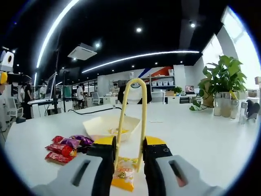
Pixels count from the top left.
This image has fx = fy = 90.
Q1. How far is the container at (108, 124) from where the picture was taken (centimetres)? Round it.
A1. 34 centimetres.

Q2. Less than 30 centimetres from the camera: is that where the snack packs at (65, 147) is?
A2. Yes.

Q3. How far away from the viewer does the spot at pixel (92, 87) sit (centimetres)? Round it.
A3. 540 centimetres.

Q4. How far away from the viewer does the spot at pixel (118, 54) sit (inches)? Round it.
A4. 146 inches.

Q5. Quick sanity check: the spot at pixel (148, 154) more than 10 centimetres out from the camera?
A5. No.

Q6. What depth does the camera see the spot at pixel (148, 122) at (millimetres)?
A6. 365 millimetres.

